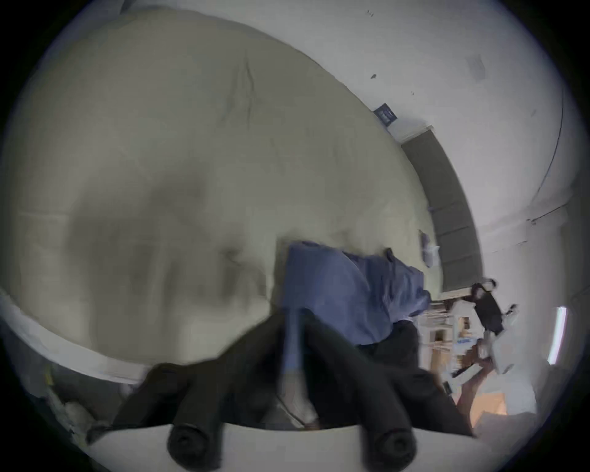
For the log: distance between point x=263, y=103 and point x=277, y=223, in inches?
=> around 8.3 inches
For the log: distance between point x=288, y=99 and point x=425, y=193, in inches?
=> around 41.2 inches
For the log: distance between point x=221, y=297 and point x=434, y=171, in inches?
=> around 51.6 inches
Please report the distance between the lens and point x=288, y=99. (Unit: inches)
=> around 10.9 inches
